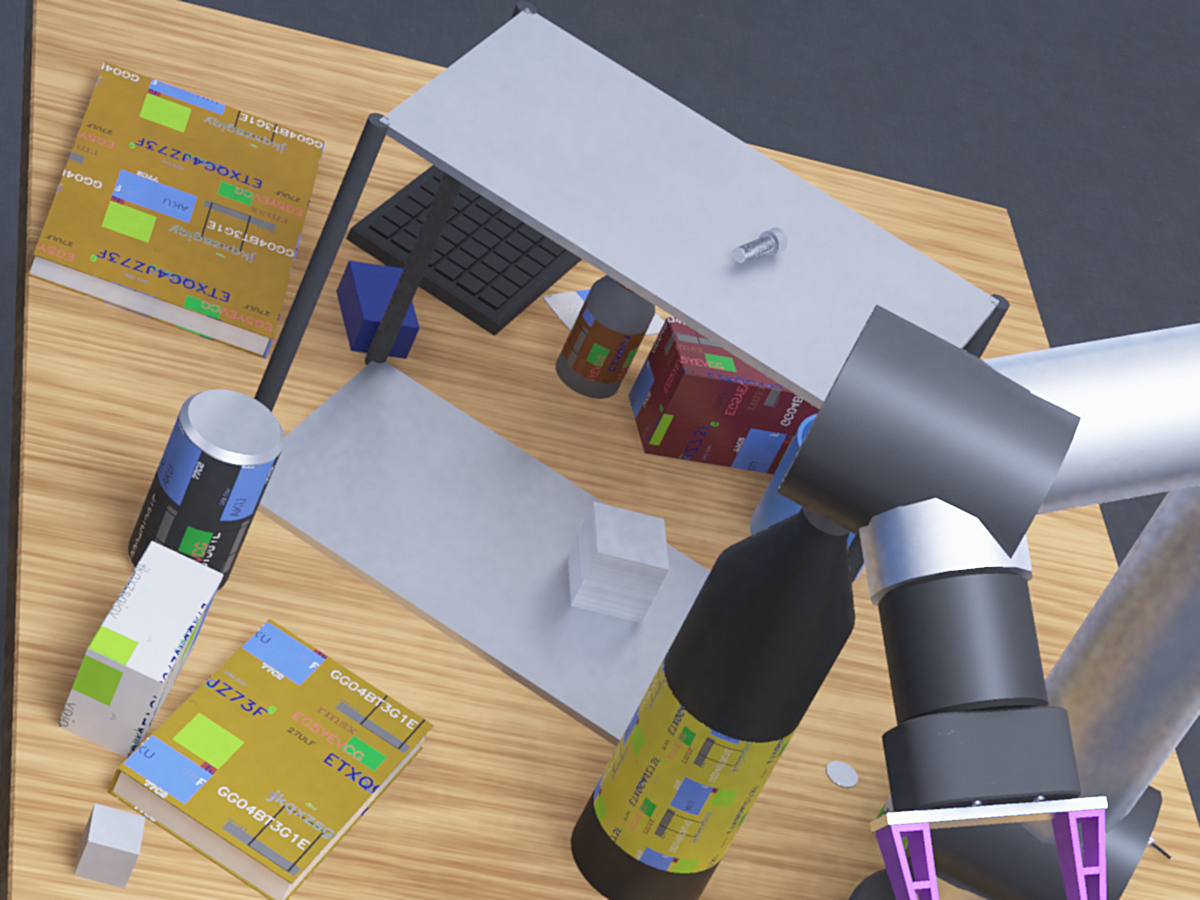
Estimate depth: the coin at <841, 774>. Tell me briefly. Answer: The camera is separated from the coin at <841, 774> by 2.27 m.
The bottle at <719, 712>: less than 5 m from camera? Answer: Yep
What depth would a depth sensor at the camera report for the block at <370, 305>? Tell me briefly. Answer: In camera coordinates, the block at <370, 305> has a depth of 2.42 m.
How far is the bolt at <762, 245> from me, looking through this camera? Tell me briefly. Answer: The bolt at <762, 245> appears at a camera distance of 2.11 m.
